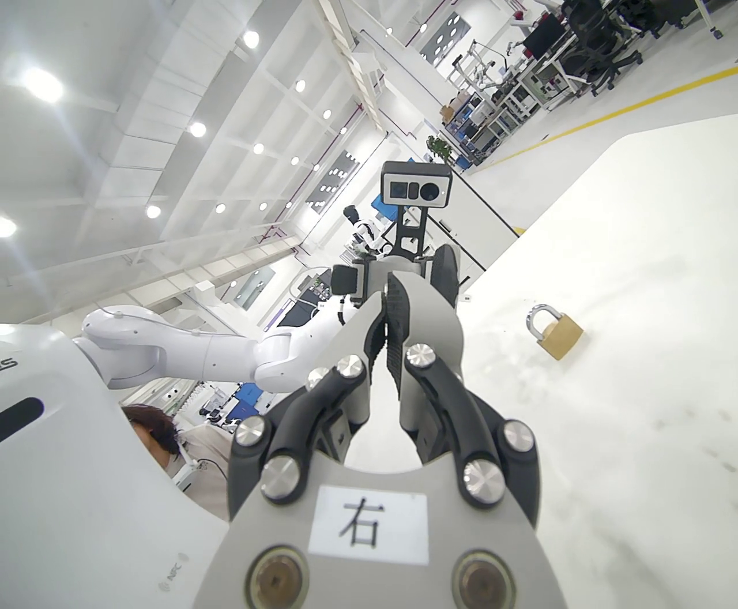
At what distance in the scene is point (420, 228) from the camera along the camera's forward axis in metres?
0.30

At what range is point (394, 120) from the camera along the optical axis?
18.006 ft

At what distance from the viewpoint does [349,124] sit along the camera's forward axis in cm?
569.9

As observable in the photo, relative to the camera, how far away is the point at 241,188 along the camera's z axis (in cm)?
477.8

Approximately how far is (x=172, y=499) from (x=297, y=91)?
16.829ft

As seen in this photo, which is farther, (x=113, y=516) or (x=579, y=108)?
(x=579, y=108)

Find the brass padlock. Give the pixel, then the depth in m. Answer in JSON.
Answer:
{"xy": [553, 333], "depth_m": 0.295}

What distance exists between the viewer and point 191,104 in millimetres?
2900

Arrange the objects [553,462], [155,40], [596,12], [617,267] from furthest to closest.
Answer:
[596,12] > [155,40] > [617,267] > [553,462]

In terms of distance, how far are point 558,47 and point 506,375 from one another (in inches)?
190.04

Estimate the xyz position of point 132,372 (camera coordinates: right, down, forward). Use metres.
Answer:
(-0.400, 0.140, 0.431)

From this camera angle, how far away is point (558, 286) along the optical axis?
38.4cm

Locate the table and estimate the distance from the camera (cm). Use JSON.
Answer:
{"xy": [635, 278], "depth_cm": 28.2}

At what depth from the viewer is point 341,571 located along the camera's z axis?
43mm

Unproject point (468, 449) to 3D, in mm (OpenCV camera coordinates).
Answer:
(22, 37, 62)

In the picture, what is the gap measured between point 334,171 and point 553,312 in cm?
618.5

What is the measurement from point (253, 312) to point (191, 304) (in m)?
1.36

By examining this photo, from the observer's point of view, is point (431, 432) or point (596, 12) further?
point (596, 12)

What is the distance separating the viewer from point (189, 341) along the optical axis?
0.47m
